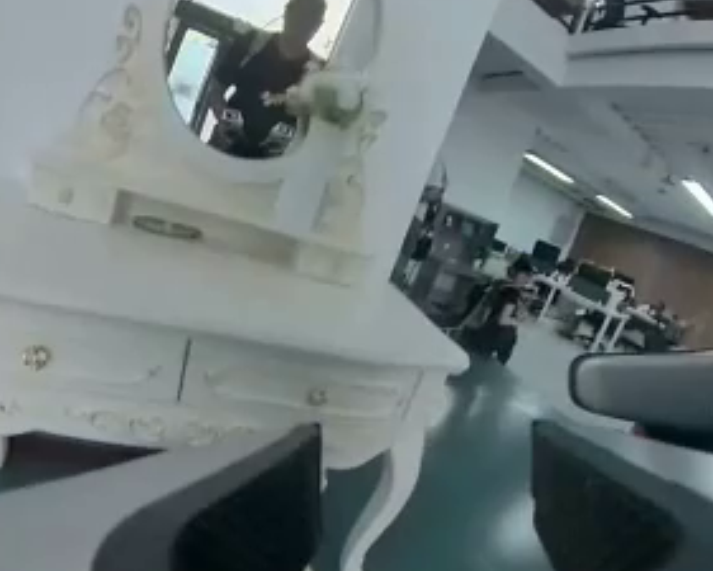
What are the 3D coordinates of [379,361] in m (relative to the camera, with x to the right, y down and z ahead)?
(0.035, 0.123, 0.615)

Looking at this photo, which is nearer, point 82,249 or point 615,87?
point 82,249

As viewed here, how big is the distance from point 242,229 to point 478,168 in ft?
11.886

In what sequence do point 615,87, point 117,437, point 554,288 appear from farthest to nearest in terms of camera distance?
point 554,288 → point 615,87 → point 117,437

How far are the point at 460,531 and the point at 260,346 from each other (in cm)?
110.2

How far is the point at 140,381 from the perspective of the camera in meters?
0.522

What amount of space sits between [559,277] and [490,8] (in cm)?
514.1

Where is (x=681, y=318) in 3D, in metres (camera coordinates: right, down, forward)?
(5.118, 0.666, 4.806)

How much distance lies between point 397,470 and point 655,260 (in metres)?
6.877

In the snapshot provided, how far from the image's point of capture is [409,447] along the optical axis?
0.745 meters

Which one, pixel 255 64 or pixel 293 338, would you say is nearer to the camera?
pixel 293 338

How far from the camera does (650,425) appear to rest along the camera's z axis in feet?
0.395

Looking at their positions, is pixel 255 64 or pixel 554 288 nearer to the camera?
pixel 255 64

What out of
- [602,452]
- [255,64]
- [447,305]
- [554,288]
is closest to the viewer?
[602,452]

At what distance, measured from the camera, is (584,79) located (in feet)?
7.517

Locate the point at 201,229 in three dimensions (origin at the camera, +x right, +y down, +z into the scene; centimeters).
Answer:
(-32.6, -11.2, 79.2)

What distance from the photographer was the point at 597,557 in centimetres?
6.1

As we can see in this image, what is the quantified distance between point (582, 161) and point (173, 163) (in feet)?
17.232

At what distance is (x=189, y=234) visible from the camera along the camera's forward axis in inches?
30.98

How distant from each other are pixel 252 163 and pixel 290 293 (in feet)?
1.013

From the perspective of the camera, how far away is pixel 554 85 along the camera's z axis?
2547mm

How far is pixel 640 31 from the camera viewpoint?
1786 mm

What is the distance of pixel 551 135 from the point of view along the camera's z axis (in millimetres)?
4126
